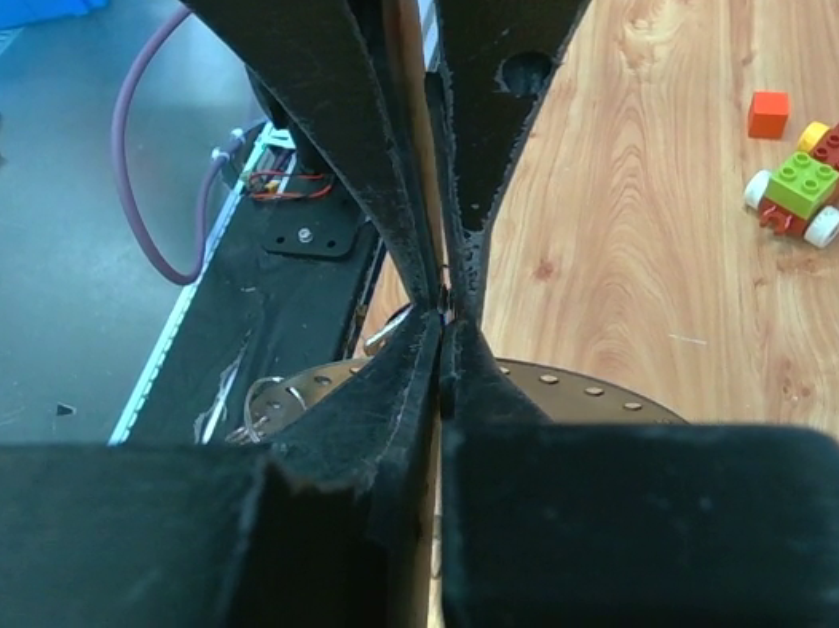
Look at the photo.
sideways offset of the toy brick car from fingertips ... 255 millimetres right
the toy brick car approach depth from fingertips ... 260 millimetres
